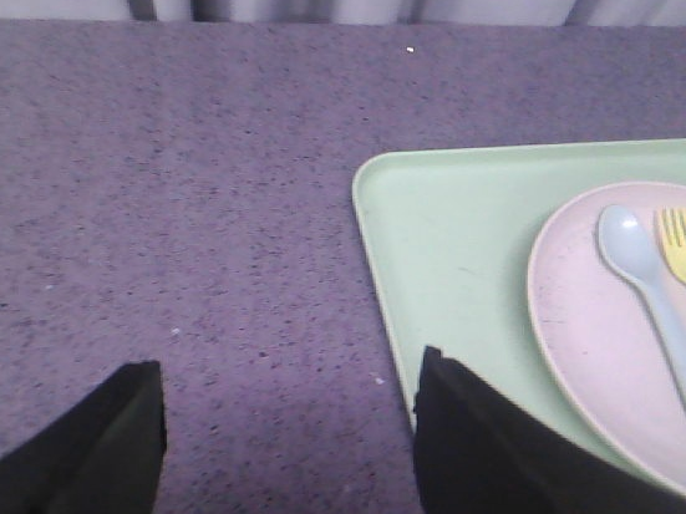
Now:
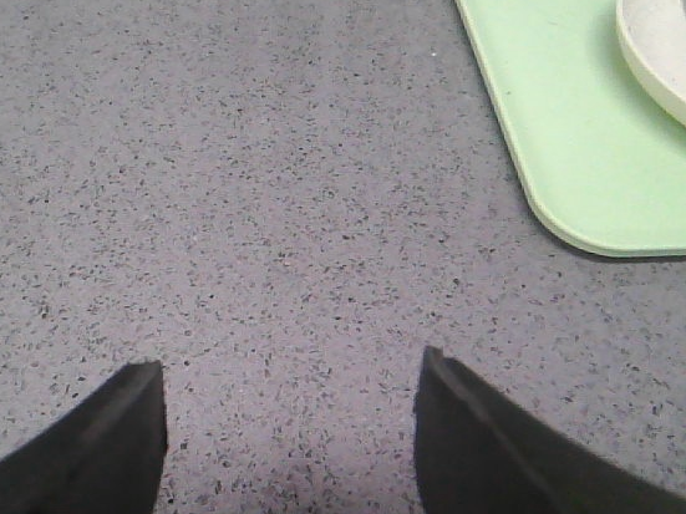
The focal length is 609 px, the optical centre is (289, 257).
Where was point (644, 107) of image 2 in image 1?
[553, 388]
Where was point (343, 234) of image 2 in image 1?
out of view
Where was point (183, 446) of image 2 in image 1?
out of view
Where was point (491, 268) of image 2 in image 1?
out of view
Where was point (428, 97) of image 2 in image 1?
[336, 385]
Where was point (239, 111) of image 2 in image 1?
hidden
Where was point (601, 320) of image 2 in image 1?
out of view
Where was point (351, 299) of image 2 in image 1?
out of view
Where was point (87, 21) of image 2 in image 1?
out of view
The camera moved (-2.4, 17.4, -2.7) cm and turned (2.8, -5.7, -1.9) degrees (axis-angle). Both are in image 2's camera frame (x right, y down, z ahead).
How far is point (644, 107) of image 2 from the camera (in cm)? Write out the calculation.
In image 1: (553, 388)
Lens distortion: small
With the camera's turn undone = (553, 388) rotated by (-2.8, 5.7, 1.9) degrees = (627, 437)
Disparity in y = 437 - 107 = 330 px
Pixels from centre = 437 - 257 = 180 px
Depth = (focal length · move down - pixels from centre · move ahead) / disparity = (609 · 17.4 - 180 · (-2.7)) / 330 = (10596.6 - (-486)) / 330 = 11082.6 / 330 = 33.6 cm
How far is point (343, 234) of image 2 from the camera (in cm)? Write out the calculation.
In image 1: out of view, so can't triangulate
Depth by eye ≈ 28.7 cm
